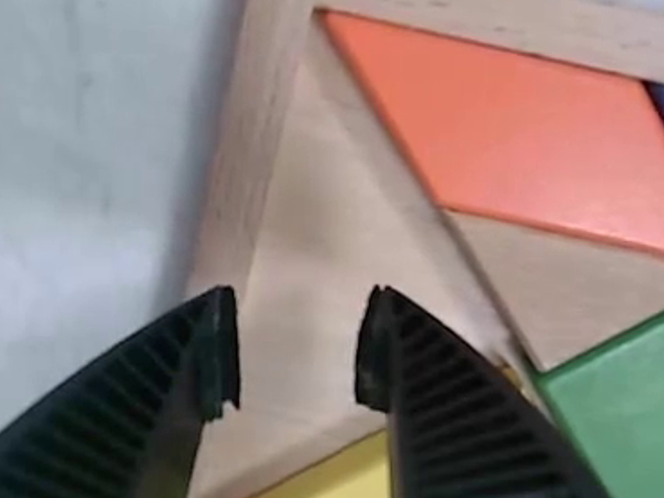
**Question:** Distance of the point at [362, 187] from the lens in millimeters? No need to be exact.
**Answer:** 131 mm

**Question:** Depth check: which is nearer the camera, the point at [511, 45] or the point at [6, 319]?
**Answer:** the point at [511, 45]

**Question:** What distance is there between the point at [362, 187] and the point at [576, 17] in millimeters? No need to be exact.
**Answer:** 40 mm

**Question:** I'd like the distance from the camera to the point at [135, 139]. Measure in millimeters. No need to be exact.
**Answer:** 129 mm

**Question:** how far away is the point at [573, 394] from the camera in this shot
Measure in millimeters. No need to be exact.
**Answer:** 136 mm

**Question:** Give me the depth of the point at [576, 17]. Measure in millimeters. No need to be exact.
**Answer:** 117 mm

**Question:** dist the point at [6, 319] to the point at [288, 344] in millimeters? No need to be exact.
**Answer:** 50 mm

